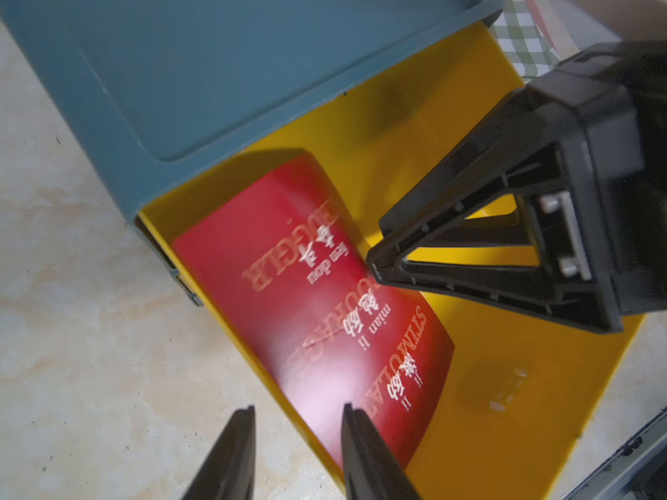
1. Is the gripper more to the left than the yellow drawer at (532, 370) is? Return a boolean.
True
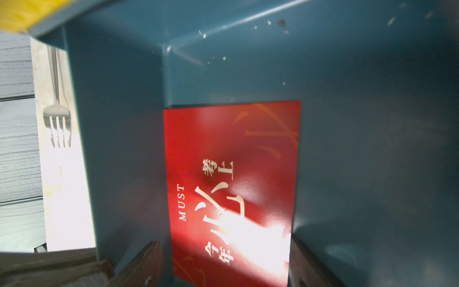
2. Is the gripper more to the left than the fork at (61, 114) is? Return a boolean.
False
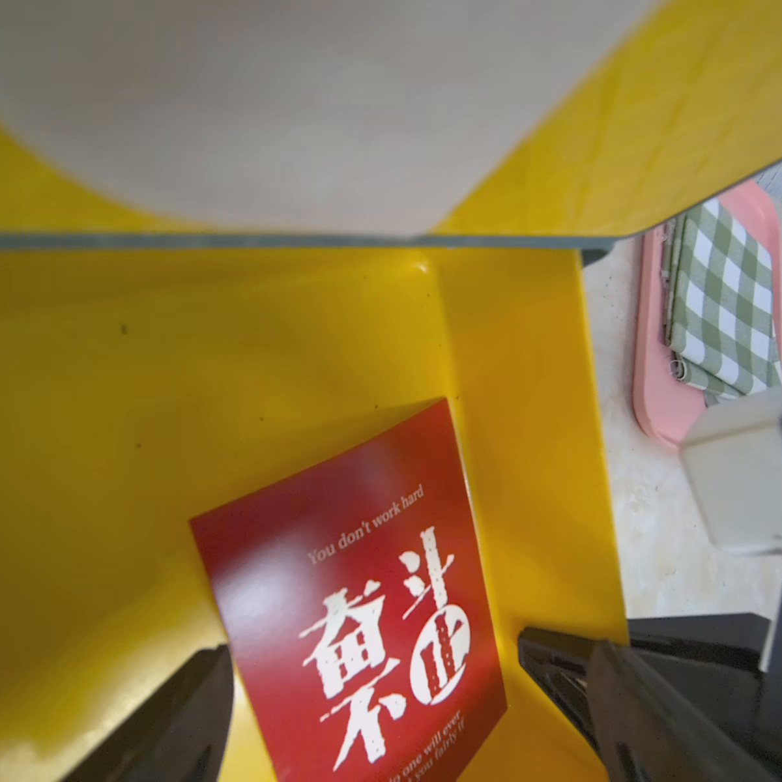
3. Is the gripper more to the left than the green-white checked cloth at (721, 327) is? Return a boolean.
True
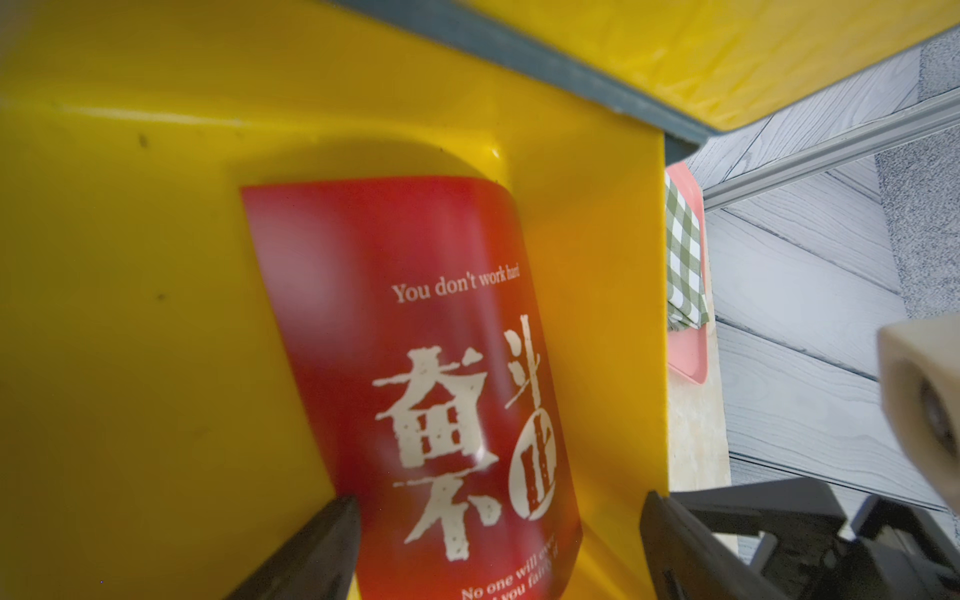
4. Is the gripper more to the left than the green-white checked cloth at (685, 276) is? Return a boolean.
True
